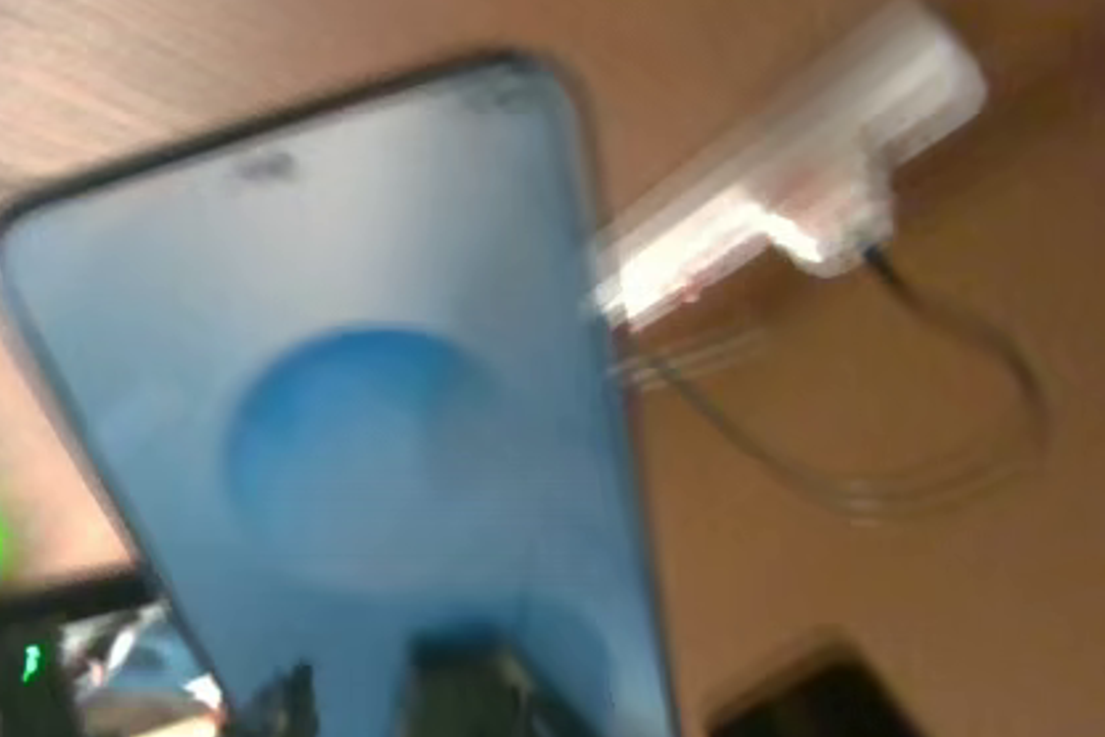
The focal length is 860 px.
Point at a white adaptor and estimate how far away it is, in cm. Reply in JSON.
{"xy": [783, 186], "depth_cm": 39.9}
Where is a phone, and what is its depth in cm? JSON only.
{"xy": [287, 491], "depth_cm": 9.9}
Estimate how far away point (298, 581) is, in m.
0.102
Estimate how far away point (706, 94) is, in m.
0.350
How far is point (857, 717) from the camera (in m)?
0.199
